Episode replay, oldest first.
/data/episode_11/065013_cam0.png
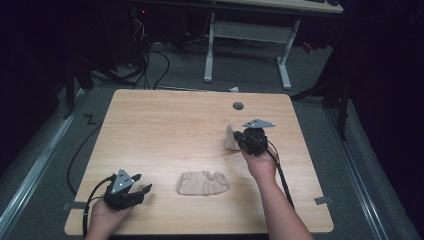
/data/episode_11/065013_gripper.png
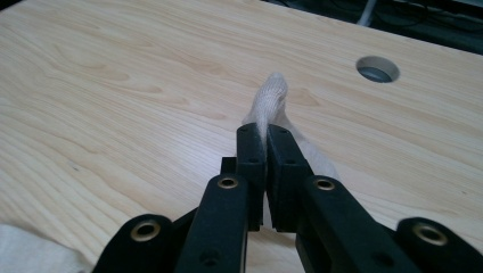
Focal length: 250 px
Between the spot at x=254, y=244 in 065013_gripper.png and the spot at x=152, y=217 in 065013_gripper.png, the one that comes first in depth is the spot at x=152, y=217 in 065013_gripper.png.
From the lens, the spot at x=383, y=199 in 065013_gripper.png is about 20.2 cm away.
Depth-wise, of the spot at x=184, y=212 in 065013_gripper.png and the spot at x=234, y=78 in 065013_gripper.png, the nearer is the spot at x=184, y=212 in 065013_gripper.png.
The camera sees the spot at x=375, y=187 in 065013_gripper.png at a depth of 20.8 cm.
